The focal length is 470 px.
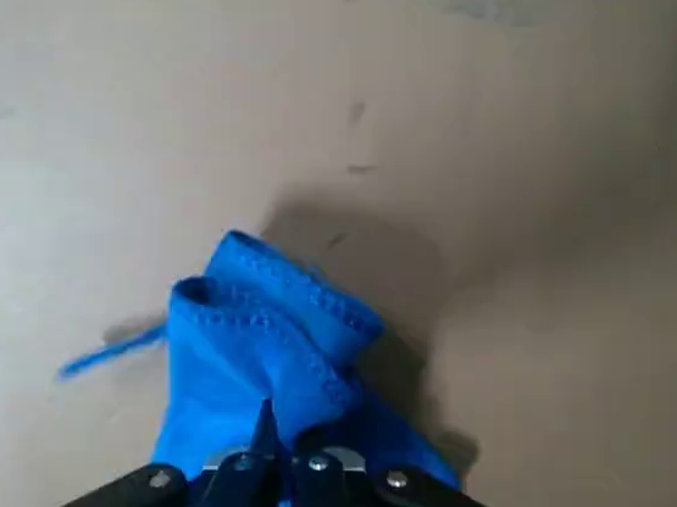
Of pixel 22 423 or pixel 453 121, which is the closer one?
pixel 453 121

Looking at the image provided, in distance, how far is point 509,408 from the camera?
206mm

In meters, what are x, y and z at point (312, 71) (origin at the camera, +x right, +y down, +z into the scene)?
(-0.009, -0.061, 0.159)

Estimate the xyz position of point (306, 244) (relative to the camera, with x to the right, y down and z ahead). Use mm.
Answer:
(-12, -3, 177)

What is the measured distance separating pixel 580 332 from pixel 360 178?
0.11 metres

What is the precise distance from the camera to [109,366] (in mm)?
189

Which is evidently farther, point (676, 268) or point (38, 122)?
point (676, 268)

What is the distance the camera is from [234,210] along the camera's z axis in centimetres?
17.2

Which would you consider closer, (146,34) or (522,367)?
(146,34)

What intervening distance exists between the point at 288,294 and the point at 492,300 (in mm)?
90

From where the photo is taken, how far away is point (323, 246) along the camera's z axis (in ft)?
0.58

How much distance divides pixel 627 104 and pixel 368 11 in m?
0.10

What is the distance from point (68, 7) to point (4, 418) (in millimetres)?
167

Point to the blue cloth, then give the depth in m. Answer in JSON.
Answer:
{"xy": [259, 343], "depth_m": 0.136}

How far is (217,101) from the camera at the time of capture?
16.0 centimetres

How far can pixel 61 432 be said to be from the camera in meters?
0.20

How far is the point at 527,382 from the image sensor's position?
0.663 feet

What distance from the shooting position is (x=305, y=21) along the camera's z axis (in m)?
0.15
